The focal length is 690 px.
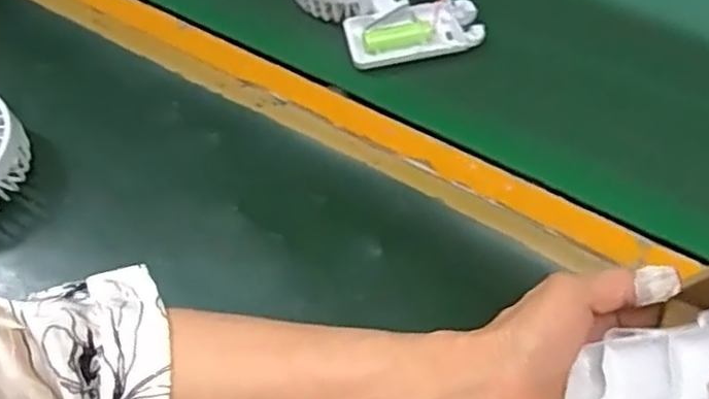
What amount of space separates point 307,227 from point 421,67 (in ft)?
0.53

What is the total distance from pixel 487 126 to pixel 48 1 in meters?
0.35

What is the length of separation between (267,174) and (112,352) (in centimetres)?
18.4

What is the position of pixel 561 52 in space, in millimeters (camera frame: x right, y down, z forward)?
(148, -105, 510)

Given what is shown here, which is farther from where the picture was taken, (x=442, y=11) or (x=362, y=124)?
(x=442, y=11)

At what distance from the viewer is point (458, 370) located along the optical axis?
31.3 centimetres

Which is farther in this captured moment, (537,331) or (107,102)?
(107,102)

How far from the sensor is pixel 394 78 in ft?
1.68

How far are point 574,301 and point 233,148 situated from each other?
248 millimetres

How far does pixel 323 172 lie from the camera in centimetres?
45.0

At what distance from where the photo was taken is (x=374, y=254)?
16.46 inches

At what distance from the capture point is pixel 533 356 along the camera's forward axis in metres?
0.31

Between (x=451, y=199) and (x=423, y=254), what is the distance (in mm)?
44

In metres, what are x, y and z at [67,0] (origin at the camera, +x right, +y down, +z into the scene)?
(-0.223, -0.153, 0.546)

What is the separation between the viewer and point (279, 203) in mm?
441

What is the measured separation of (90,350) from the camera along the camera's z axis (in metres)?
0.29

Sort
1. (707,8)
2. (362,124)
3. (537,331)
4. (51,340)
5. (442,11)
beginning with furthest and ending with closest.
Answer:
(707,8), (442,11), (362,124), (537,331), (51,340)

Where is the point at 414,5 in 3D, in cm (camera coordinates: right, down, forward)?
(4.4, -14.1, 52.1)

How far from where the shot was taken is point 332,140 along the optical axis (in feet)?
1.52

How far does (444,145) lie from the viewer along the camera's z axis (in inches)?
17.94

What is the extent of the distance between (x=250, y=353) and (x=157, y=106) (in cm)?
23.7

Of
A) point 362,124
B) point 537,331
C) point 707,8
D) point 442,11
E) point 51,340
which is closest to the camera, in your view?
point 51,340

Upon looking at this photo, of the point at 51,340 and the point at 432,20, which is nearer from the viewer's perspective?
the point at 51,340
